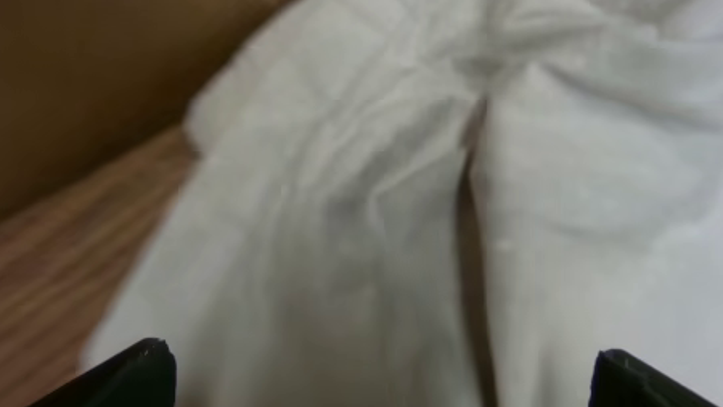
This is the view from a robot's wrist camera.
(1) the 3d offset from hand to the white fabric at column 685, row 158 in hand frame
Use centimetres.
Solution: 10.1 centimeters right, 0.3 centimeters up and 9.0 centimeters forward
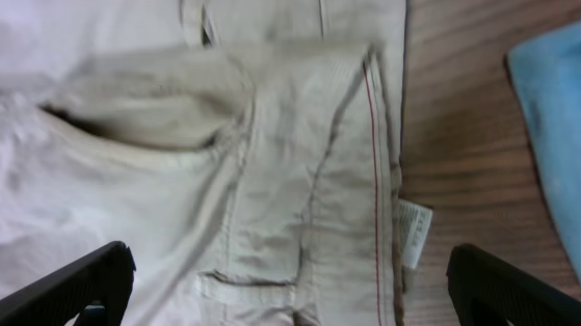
(2) the 3d offset from hand to the cloth at column 566, row 64 in hand frame
Use centimetres.
Solution: 12.2 centimeters right, 3.9 centimeters up and 7.7 centimeters forward
